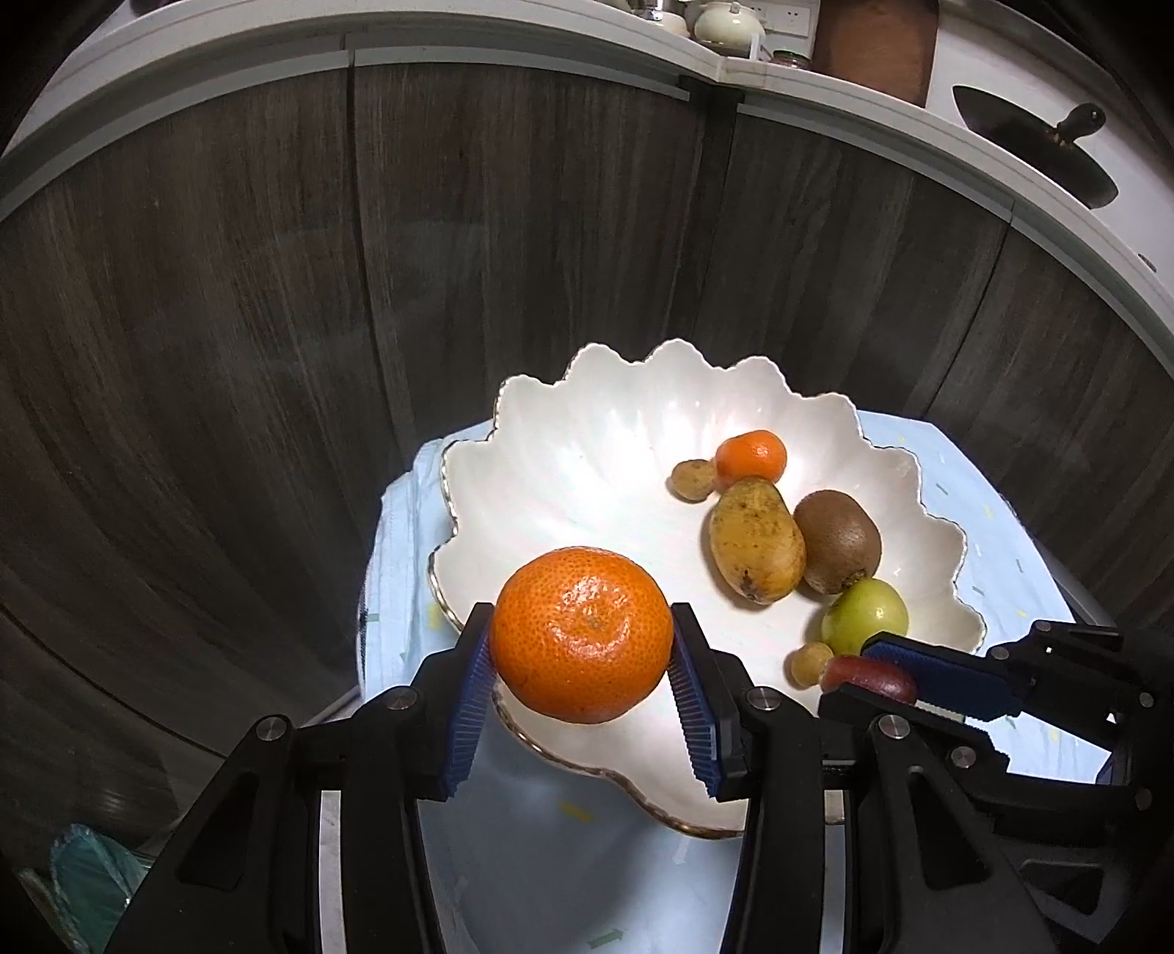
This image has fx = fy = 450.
How far from the camera would you say the large orange mandarin at <580, 627> is (cm)?
Roughly 9.4 cm
Hey, how wide's the large orange mandarin at <580, 627> (cm)?
Roughly 4.2 cm
How far apart are the large orange mandarin at <580, 627> and the green fruit at <870, 607> in real space, point to point (cm)?
Roughly 16.6 cm
Depth estimate for the white scalloped bowl at <577, 459>, please. Answer in cm.
Roughly 26.0 cm
